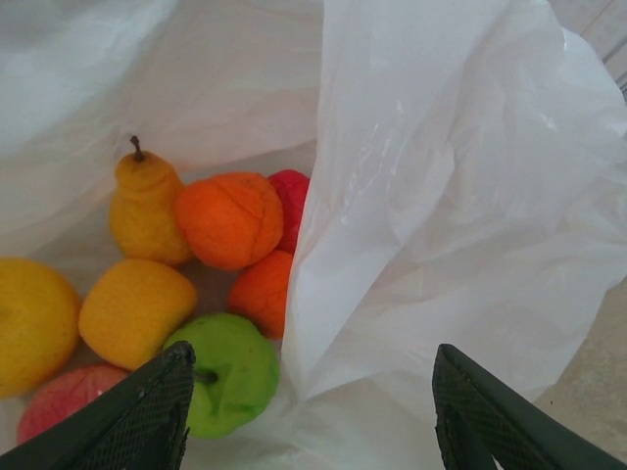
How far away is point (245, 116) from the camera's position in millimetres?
367

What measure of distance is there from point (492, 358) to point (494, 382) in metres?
0.255

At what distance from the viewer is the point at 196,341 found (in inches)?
8.29

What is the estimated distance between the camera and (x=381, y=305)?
0.297m

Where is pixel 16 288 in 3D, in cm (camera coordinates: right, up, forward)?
(-16.0, -3.0, 20.8)

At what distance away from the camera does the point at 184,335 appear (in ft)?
0.701

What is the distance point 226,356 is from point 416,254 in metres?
0.177

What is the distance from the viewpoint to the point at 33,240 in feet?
0.928

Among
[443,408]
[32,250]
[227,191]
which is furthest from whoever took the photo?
[32,250]

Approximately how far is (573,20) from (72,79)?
1.578 feet

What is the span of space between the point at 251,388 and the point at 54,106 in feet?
0.909

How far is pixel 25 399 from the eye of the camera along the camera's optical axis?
0.775 ft

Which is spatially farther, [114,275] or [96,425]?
[114,275]

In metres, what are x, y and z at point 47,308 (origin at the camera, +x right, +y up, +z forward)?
(-0.146, -0.042, 0.212)

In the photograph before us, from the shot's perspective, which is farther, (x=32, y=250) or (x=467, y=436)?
(x=32, y=250)

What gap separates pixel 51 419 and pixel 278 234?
15.3 cm

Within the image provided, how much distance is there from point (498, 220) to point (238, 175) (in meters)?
0.236

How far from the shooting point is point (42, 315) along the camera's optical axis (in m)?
0.209

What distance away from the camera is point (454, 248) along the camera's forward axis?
0.324 meters

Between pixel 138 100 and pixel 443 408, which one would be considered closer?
pixel 443 408

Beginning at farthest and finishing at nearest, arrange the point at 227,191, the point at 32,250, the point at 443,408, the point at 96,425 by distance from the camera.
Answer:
the point at 32,250
the point at 227,191
the point at 443,408
the point at 96,425

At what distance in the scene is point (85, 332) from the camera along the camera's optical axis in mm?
218

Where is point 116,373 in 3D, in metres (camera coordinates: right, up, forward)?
(-0.111, -0.080, 0.217)
